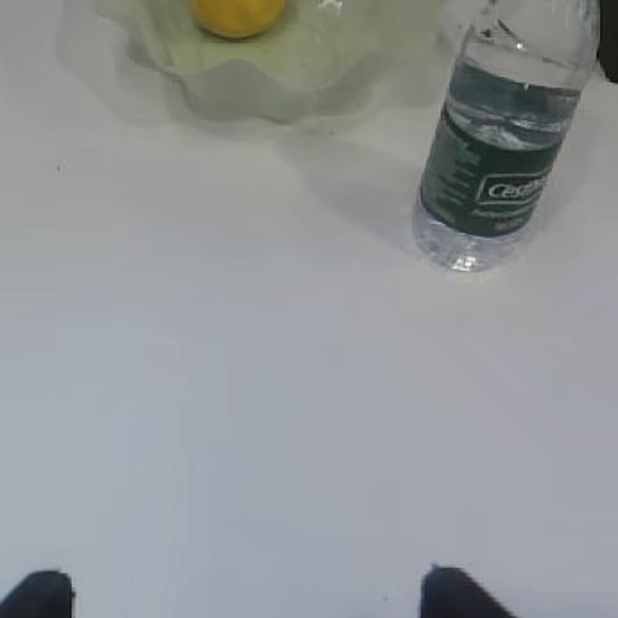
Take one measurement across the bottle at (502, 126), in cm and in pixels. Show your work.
True size ≈ 5.7 cm
Edge pixels: (442, 103), (559, 148)
Size in pixels = √((559 − 442)² + (148 − 103)²) = 125 px
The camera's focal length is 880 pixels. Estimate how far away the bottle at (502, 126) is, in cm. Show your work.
Depth = focal length × true size / size in pixels = 880 × 5.7 / 125 = 40.1 cm
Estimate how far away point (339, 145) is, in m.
0.52
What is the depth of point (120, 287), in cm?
44.9
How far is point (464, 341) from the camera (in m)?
0.44
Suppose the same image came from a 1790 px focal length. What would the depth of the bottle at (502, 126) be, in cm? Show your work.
Depth = focal length × true size / size in pixels = 1790 × 5.7 / 125 = 81.6 cm
